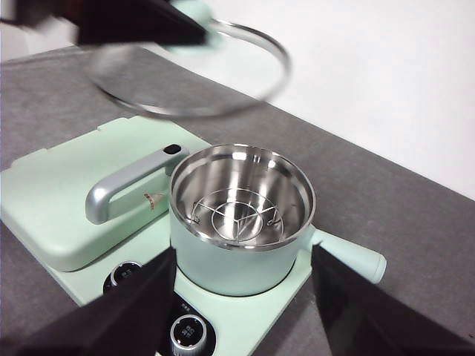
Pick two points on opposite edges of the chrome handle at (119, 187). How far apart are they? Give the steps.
Real size ≈ 12.7 cm
Opposite edges: (86, 214), (173, 144)
Size in the image = √((173 - 86)² + (214 - 144)²) = 112 px
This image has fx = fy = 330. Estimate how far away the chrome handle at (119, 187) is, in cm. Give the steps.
Depth = focal length × real size / size in the image = 330 × 12.7 / 112 = 37.4 cm
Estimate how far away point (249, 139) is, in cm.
67.2
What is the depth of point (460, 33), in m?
0.52
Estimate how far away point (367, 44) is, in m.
0.61
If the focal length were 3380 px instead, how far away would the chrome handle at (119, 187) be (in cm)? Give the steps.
Depth = focal length × real size / size in the image = 3380 × 12.7 / 112 = 383.3 cm
